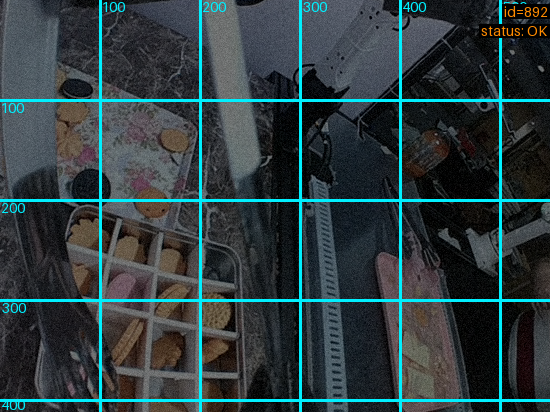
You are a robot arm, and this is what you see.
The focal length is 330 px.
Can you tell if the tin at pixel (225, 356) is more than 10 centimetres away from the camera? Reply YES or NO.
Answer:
YES
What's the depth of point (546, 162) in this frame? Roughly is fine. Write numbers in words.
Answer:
three hundred sixty-five centimetres
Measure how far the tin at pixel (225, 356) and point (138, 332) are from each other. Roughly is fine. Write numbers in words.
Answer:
nine centimetres
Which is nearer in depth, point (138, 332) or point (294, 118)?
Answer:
point (138, 332)
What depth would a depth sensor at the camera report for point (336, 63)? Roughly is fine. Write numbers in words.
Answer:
fifty-one centimetres
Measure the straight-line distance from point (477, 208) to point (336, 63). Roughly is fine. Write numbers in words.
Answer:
three hundred sixty-six centimetres
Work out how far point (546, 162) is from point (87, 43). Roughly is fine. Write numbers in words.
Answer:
five hundred forty centimetres
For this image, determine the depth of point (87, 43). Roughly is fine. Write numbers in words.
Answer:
forty-five centimetres
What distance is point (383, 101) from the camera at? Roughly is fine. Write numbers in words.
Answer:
eighty-five centimetres
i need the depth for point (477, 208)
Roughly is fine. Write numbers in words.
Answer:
three hundred thirty-six centimetres
